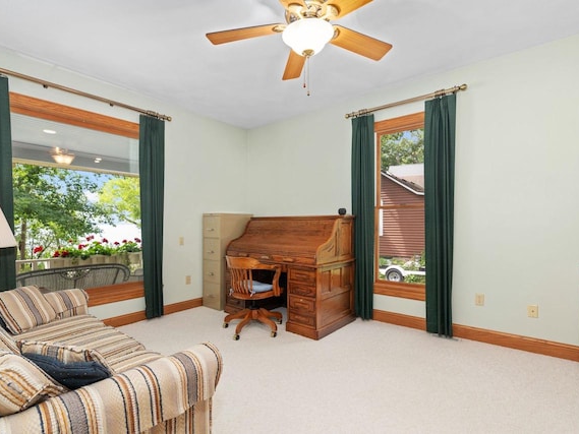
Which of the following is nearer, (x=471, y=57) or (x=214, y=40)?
(x=214, y=40)

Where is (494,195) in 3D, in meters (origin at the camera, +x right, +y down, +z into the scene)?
(1.92, -0.20, 2.99)

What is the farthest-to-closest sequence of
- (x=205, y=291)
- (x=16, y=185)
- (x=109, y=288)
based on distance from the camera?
(x=205, y=291), (x=109, y=288), (x=16, y=185)

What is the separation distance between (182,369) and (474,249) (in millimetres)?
2906

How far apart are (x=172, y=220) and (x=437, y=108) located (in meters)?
3.30

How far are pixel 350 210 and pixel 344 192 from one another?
9.8 inches

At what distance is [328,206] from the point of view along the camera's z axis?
4.09 metres

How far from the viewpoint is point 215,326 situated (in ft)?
11.4

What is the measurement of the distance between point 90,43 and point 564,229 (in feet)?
14.0

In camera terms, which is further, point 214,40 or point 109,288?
point 109,288

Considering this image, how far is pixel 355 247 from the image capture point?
3741 mm

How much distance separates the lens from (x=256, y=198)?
488 cm

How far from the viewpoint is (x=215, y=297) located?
4150mm

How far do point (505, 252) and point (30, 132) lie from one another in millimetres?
4607

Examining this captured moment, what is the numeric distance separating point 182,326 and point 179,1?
3.05 meters

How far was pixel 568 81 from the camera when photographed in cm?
267

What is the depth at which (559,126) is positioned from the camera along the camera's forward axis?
8.87 ft

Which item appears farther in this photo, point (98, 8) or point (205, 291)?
point (205, 291)

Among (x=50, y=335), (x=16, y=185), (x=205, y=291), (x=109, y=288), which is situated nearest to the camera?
(x=50, y=335)

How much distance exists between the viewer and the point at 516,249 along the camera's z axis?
9.46 feet

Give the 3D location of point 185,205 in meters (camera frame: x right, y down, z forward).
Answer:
(-1.39, -0.15, 4.14)

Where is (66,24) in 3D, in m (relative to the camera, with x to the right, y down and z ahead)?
(-1.70, -1.47, 2.35)

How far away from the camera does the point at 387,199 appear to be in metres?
3.73
